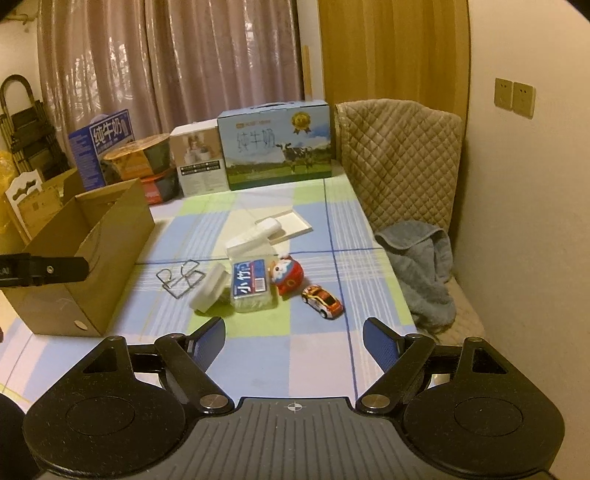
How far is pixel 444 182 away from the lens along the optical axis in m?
0.791

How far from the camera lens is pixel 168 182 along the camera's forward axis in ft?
2.226

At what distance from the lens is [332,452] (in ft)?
0.139

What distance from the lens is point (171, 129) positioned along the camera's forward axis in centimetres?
142.1

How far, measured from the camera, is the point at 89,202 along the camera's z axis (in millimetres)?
537

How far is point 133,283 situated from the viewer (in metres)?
0.455

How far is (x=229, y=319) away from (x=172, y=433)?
343 mm

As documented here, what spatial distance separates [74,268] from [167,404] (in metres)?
0.180

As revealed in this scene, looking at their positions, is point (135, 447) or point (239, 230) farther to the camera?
point (239, 230)

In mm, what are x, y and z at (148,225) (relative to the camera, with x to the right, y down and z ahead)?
(-337, -69, 572)

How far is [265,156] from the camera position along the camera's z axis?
2.179 ft

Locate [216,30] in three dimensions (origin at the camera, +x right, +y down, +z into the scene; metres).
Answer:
(-0.433, -1.258, 1.119)

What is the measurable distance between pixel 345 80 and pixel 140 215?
0.660m

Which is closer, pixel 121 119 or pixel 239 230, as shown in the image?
pixel 239 230

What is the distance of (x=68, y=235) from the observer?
1.629 feet

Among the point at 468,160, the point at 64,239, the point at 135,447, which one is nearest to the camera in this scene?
the point at 135,447

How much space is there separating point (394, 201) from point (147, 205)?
2.348 ft

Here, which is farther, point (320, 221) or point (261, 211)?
point (261, 211)

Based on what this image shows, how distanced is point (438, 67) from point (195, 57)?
133.6 cm

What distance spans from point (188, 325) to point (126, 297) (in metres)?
0.160

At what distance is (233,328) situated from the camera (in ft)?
1.192

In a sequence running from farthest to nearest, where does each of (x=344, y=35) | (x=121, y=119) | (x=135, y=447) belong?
(x=121, y=119) → (x=344, y=35) → (x=135, y=447)

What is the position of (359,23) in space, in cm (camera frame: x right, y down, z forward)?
(18.6, -65.9, 56.4)
